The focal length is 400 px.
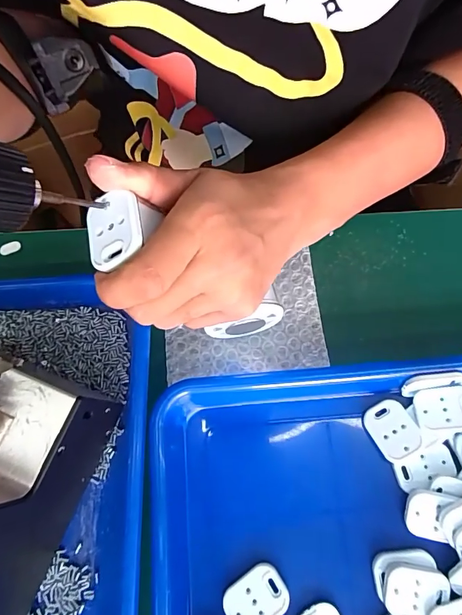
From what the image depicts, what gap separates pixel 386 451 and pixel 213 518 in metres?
0.127

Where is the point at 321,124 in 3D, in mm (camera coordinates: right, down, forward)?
(66, -134, 289)

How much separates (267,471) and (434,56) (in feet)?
0.997

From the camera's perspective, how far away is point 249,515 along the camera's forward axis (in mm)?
280

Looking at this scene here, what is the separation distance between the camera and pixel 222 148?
13.07 inches

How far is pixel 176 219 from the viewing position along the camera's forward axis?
19.1 cm

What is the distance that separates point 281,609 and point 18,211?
0.268 m

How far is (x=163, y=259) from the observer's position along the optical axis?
0.600 ft

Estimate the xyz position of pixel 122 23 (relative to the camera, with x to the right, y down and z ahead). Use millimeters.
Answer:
(-63, -165, 232)

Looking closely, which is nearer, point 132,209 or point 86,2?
point 132,209

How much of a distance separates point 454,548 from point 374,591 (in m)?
0.057

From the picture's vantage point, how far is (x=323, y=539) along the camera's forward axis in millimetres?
271

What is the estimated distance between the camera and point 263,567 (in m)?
0.264

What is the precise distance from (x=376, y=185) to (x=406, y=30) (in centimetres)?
8.8

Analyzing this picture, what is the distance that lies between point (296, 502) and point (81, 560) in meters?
0.150

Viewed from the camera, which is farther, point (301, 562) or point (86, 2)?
point (301, 562)

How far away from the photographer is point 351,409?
0.968 feet

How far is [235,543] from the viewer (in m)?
0.275

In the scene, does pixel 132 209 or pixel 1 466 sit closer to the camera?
pixel 132 209

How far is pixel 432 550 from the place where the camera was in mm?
260

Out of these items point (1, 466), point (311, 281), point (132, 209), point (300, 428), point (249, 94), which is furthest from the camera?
point (311, 281)

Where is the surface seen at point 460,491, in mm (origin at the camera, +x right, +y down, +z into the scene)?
(149, 120, 262)

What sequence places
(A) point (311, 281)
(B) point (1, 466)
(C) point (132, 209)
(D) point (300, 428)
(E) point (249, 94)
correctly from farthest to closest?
1. (A) point (311, 281)
2. (D) point (300, 428)
3. (E) point (249, 94)
4. (B) point (1, 466)
5. (C) point (132, 209)
